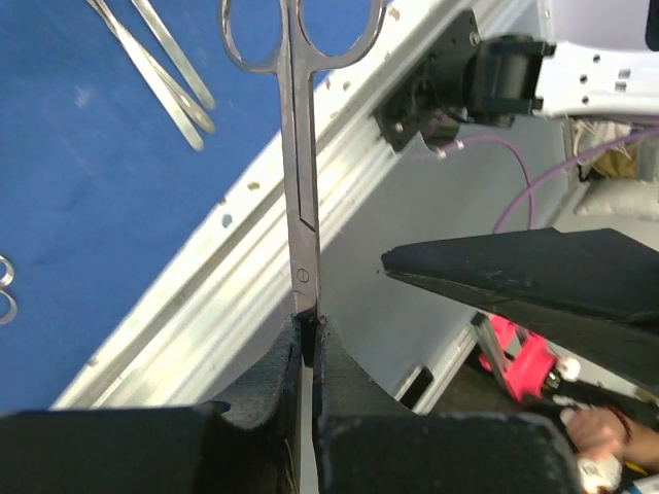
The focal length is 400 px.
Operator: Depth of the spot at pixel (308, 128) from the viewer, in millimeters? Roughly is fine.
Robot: 114 mm
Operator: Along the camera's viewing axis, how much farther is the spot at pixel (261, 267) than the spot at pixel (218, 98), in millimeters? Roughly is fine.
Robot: 88 mm
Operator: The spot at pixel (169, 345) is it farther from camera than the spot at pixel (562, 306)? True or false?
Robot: true
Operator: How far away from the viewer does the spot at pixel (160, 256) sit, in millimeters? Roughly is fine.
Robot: 349 mm
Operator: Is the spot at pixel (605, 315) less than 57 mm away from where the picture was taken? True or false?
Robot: false
